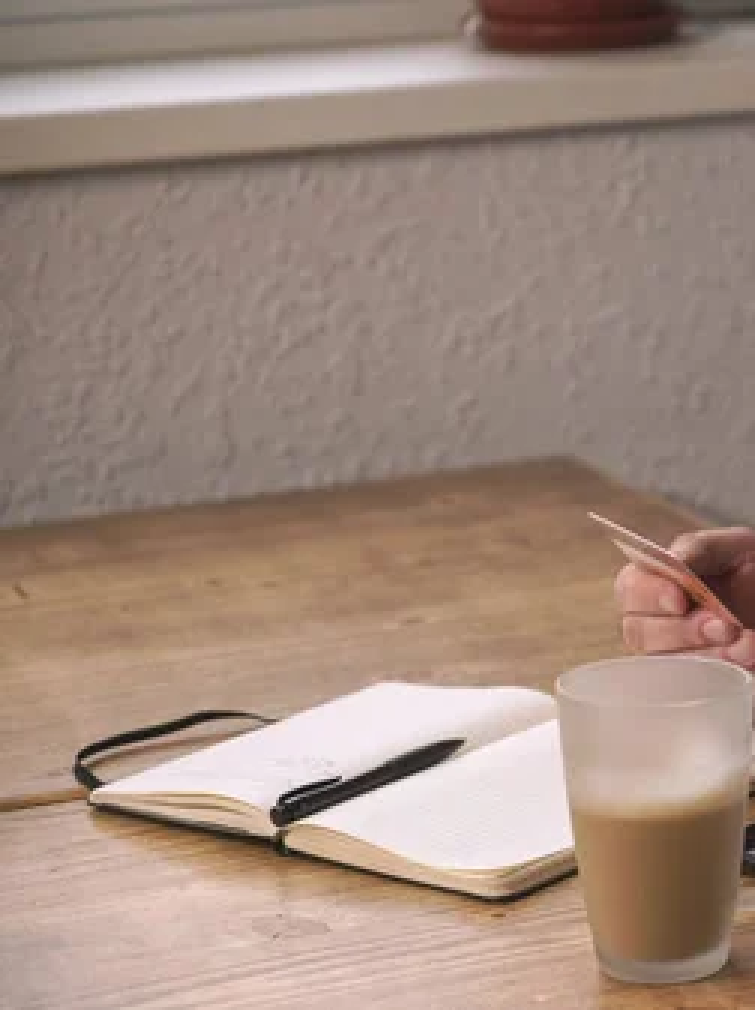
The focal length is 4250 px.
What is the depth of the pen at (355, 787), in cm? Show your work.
Opposite edges: (269, 816), (463, 739)
Real size parallel to the image plane ≈ 10.0 cm
Size in the image = √((463 − 269)² + (816 − 739)²) = 209 px
Depth = focal length × real size / size in the image = 4250 × 10.0 / 209 = 203.3 cm
